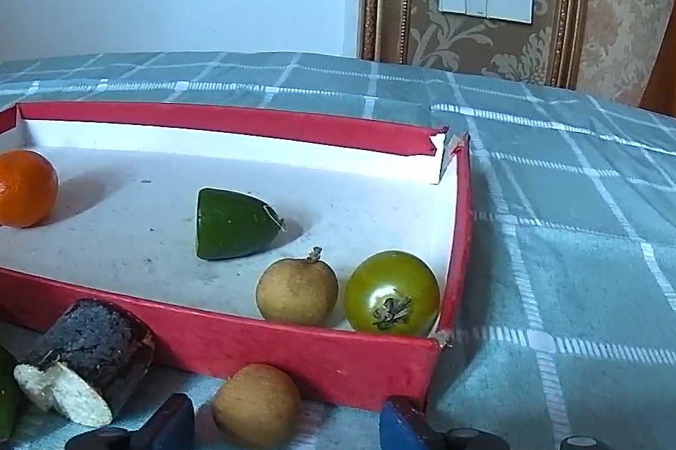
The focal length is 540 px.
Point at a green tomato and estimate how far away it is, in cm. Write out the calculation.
Pixel: (392, 293)
Opposite edges: (344, 288), (440, 297)
Apparent span = √((440 − 344)² + (297 − 288)²) = 96 px
Real span ≈ 3.4 cm
Depth = focal length × real span / apparent span = 540 × 3.4 / 96 = 19.1 cm
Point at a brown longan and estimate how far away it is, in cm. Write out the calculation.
Pixel: (295, 291)
Opposite edges: (257, 308), (337, 280)
Apparent span = √((337 − 257)² + (308 − 280)²) = 85 px
Real span ≈ 3.1 cm
Depth = focal length × real span / apparent span = 540 × 3.1 / 85 = 19.7 cm
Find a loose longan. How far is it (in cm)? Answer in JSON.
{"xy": [257, 407], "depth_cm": 14.9}
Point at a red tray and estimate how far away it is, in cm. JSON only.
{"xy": [219, 336], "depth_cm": 16.1}
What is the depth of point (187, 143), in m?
0.333
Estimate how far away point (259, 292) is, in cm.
19.4
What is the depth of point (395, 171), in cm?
30.5
